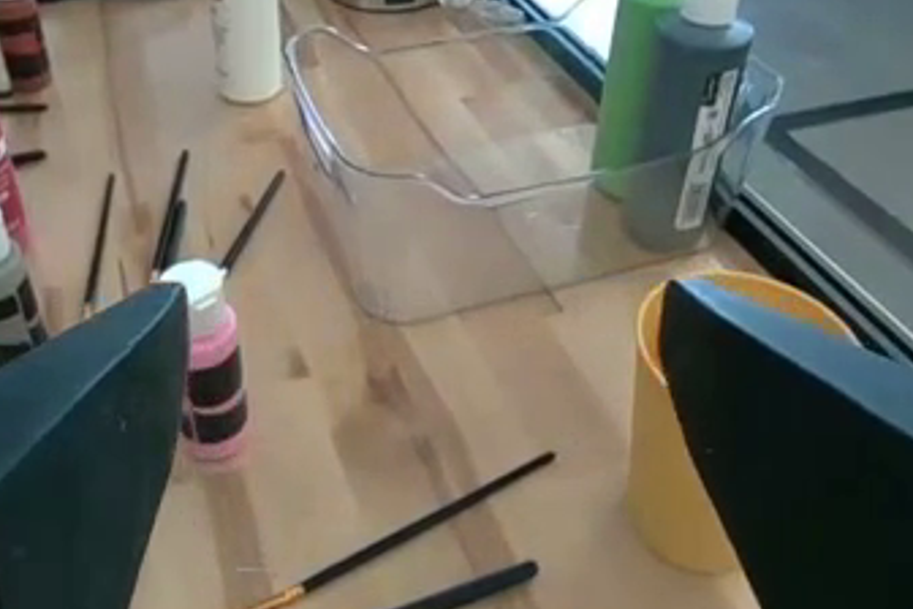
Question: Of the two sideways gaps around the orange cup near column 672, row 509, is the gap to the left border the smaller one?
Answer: no

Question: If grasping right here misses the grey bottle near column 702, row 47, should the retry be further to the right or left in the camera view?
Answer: right

